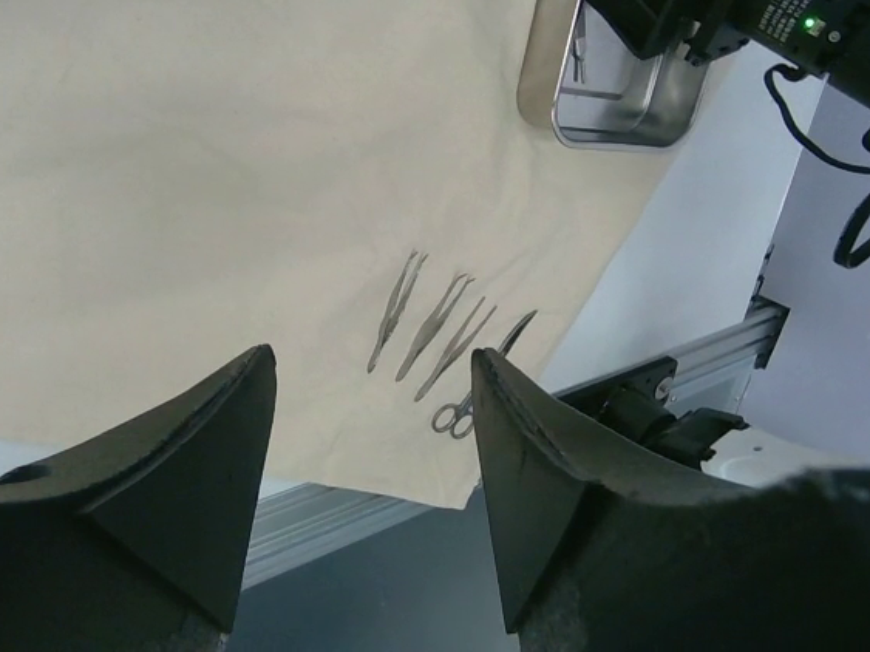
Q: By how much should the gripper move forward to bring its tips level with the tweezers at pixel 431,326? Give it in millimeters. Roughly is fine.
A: 197 mm
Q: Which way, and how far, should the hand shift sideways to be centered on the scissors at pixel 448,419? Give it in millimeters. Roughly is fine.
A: Right: 49 mm
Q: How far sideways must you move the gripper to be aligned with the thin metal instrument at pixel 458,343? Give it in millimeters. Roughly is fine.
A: Right: 53 mm
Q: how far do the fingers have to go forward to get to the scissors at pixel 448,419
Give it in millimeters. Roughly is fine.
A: 167 mm
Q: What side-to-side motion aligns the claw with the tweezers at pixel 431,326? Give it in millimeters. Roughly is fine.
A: Right: 30 mm
